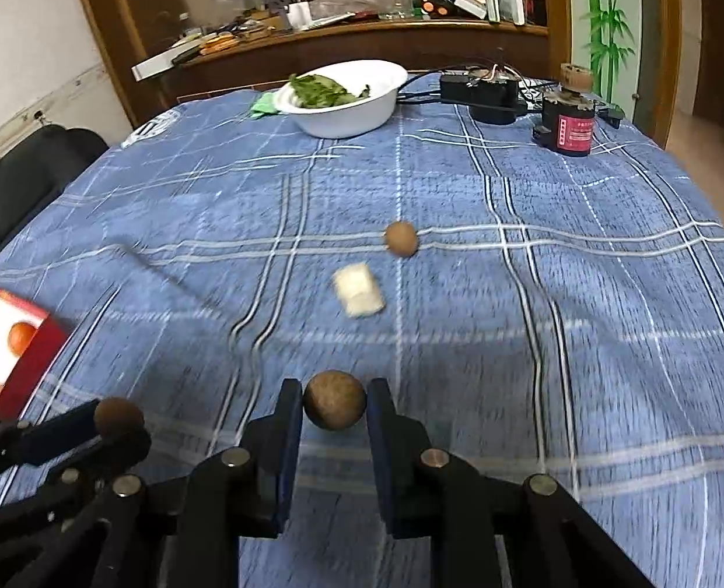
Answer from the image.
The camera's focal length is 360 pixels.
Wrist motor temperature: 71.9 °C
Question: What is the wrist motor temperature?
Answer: The wrist motor temperature is 71.9 °C.

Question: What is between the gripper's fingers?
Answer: A small round brown object

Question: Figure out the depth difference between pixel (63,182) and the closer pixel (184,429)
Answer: Around 28 inches deeper.

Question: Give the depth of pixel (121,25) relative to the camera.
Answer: Roughly 33 inches.

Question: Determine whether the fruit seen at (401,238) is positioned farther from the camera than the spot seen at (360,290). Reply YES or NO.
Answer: YES

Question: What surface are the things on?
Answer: They are on a table covered with a blue cloth with white stripes.

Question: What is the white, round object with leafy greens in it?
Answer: A white bowl

